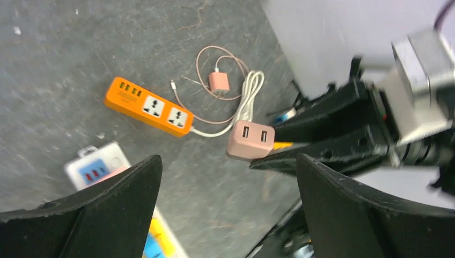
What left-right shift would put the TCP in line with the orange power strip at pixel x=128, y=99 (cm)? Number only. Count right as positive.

-17.6

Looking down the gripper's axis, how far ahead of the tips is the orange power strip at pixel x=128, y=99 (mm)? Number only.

219

